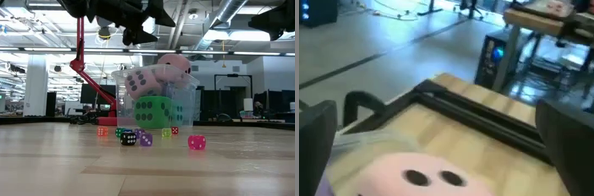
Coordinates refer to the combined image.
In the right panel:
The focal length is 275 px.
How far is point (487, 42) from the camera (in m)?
2.396
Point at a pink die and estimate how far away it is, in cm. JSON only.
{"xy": [414, 182], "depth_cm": 16.0}
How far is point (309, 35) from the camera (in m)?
3.083
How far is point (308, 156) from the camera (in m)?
0.083
